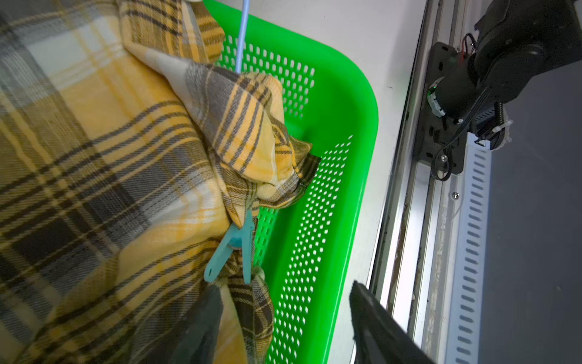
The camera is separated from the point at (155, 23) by 128 millimetres.
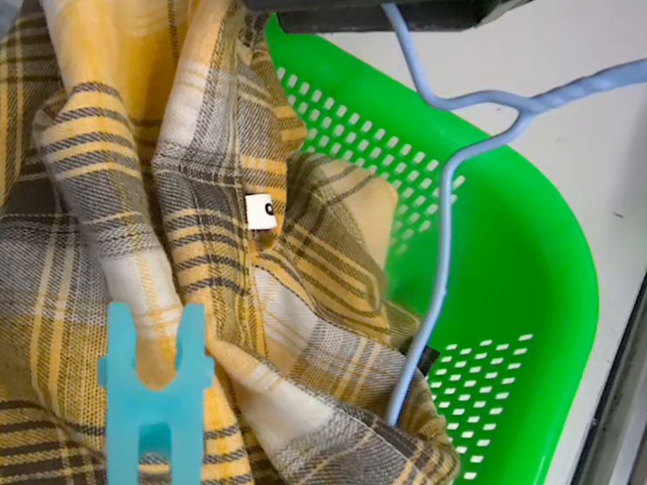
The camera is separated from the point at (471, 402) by 298 millimetres.
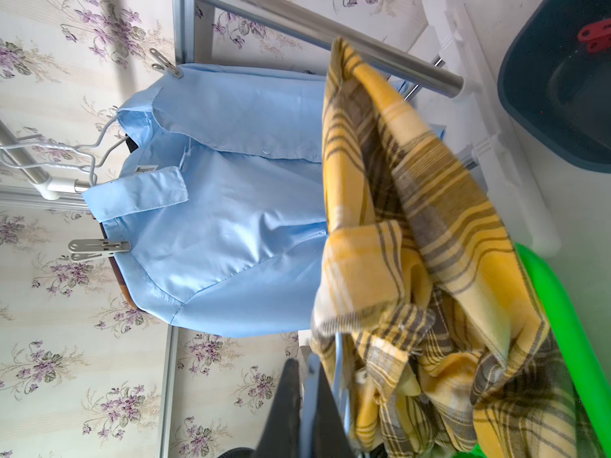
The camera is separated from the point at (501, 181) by 271 millimetres.
